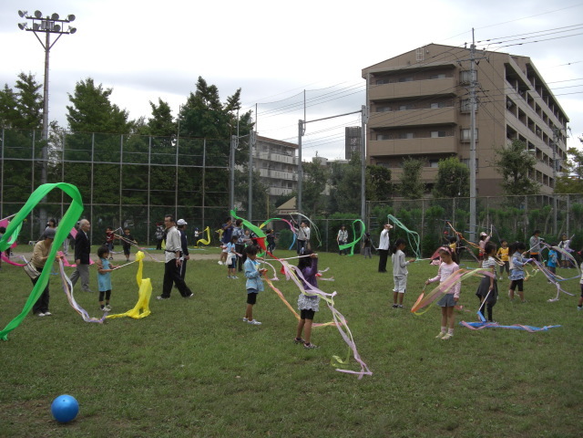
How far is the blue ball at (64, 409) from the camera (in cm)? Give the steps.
Opposite edges: (64, 394), (64, 423)
Physical size ≈ 28.9 cm
Size in the image = 423 - 394 = 29 px
Focal length ≈ 510 px
Distance = focal length · physical size / size in the image = 510 · 28.9 / 29 = 508.2 cm
